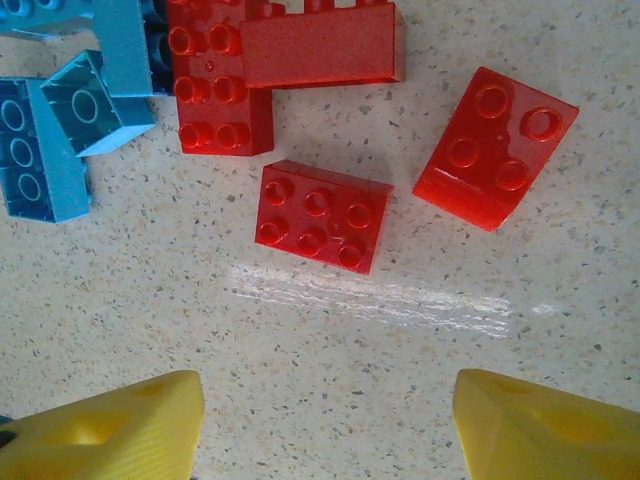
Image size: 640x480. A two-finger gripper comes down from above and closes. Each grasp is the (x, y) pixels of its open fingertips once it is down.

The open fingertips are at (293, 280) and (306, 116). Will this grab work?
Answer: Yes

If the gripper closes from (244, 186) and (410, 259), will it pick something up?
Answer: Yes

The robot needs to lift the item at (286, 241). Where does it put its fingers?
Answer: [[315, 270], [339, 143]]

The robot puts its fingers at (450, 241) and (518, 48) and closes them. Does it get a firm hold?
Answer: Yes

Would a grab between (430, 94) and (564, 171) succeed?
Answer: Yes

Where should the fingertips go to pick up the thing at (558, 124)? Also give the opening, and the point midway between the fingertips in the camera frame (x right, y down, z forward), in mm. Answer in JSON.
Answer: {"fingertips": [[412, 119], [558, 189]], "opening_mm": 55, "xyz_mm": [56, -31, 134]}

